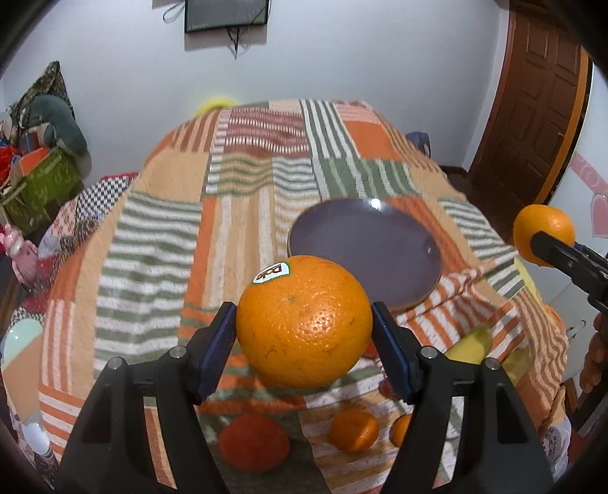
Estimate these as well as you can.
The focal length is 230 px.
From the camera, how far is the blurry yellow banana near (x=471, y=344), in centimetres?
16.7 cm

How far is point (x=249, y=322) from me, looking through this camera, in centimetres?
9.5 cm

Guess how far the reddish fruit near (x=253, y=442) is from the lens. Answer in centimetres.
10.9 cm

